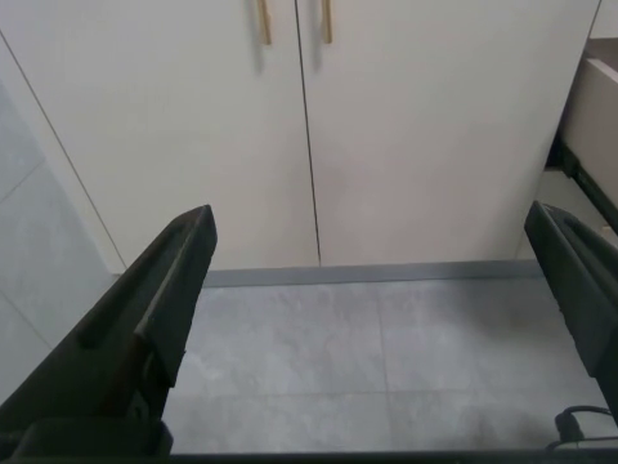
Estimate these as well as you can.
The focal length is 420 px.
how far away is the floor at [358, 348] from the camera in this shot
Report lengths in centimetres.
~84.1 cm.
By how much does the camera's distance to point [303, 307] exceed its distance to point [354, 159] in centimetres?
~22.8 cm.
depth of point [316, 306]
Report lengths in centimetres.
~93.9 cm.
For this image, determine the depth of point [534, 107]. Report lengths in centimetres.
~63.8 cm.
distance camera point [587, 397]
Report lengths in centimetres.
~72.0 cm.
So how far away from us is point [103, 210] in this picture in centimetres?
~78.9 cm.
